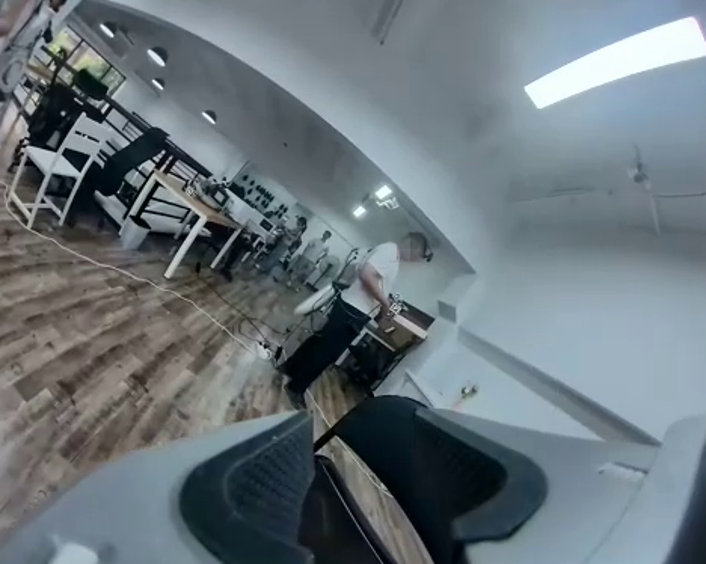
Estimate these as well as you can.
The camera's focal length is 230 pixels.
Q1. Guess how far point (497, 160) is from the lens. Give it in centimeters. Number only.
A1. 244

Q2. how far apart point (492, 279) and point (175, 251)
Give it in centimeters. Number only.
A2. 421

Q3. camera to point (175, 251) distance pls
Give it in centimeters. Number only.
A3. 265

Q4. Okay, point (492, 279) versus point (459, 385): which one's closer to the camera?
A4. point (459, 385)

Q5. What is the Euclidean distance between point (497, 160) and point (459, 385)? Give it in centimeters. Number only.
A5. 279

